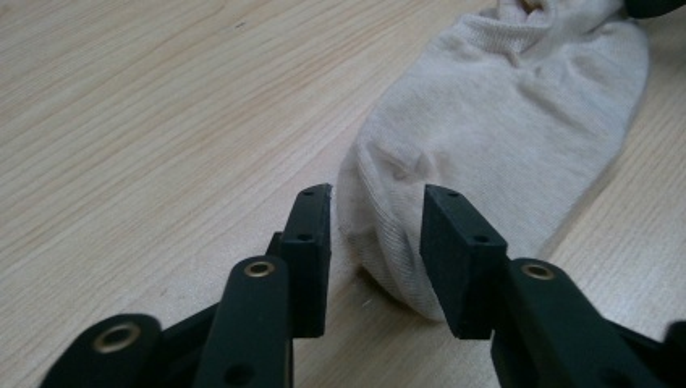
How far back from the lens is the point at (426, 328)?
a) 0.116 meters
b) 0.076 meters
a
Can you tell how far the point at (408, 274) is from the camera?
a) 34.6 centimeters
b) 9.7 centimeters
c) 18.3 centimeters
b
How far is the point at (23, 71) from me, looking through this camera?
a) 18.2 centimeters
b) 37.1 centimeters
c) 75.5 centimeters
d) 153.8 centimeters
a
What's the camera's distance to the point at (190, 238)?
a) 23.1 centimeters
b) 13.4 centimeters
b
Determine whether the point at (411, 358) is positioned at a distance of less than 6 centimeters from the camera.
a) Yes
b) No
b
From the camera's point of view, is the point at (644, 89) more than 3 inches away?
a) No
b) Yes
b
